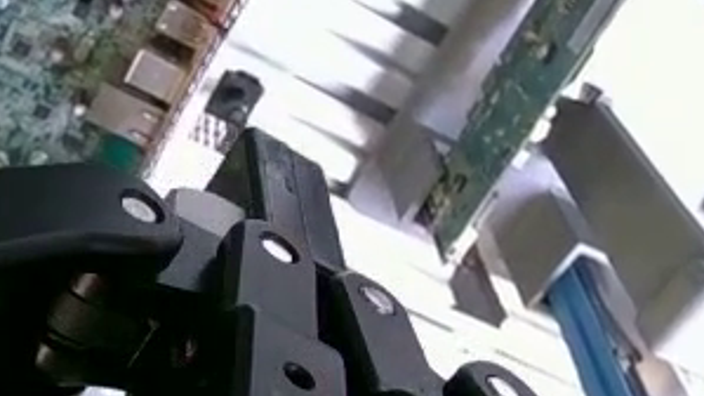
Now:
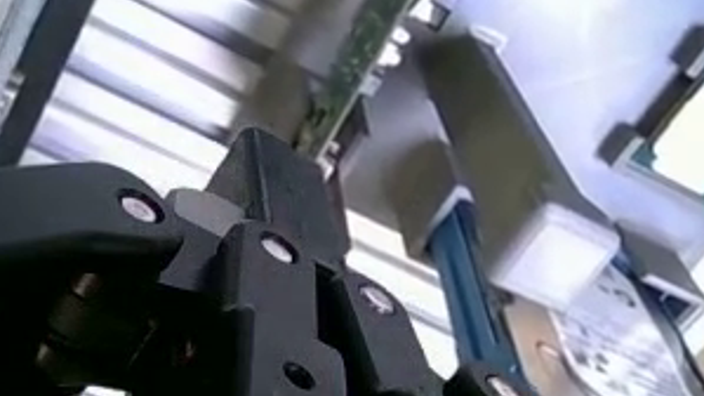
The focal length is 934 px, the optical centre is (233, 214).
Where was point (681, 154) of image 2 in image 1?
out of view
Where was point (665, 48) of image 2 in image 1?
out of view
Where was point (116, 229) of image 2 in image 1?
on the gripper
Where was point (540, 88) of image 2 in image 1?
[653, 146]
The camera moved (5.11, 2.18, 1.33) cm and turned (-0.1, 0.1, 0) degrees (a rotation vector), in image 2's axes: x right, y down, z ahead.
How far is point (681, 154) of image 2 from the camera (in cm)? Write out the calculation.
In image 1: out of view, so can't triangulate
Depth by eye ≈ 37.2 cm
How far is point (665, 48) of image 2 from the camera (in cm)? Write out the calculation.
In image 1: out of view, so can't triangulate
Depth by eye ≈ 36.3 cm
